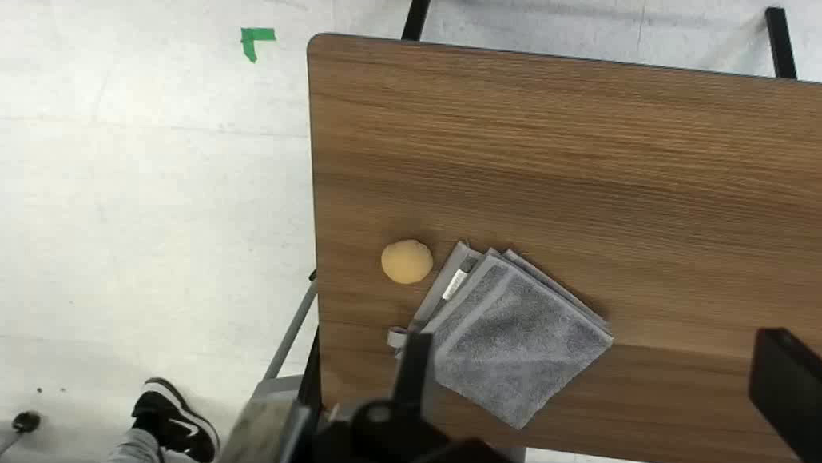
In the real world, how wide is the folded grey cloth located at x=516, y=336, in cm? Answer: ~16.5cm
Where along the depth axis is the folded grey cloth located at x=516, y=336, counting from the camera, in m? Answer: ~0.647m
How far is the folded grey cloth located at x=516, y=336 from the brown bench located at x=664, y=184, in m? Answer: ~0.223m
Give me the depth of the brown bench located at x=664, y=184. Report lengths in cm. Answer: ~55.8cm
